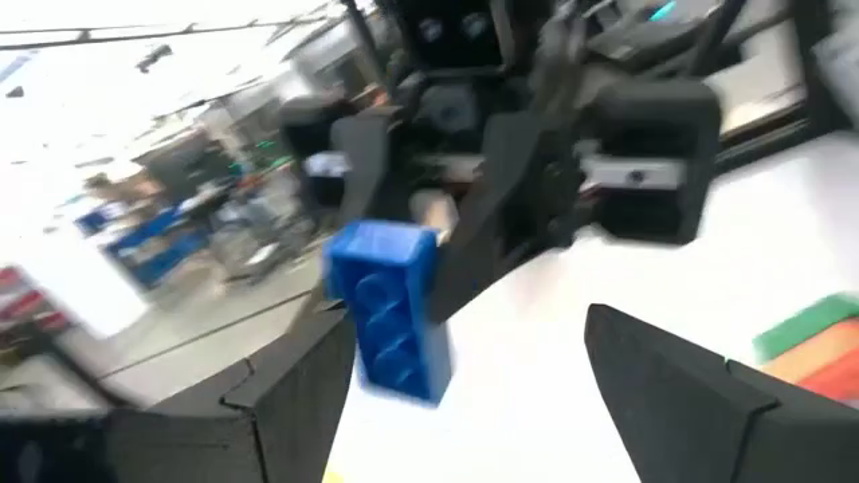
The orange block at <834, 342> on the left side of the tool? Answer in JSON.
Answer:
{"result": false}
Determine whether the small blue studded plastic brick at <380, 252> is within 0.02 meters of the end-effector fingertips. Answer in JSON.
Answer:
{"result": false}
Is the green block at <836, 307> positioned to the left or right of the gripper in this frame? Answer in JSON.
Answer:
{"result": "right"}
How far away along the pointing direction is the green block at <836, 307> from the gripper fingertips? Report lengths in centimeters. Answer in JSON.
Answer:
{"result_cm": 15.0}
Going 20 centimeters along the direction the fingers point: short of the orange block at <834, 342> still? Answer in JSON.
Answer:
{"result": false}
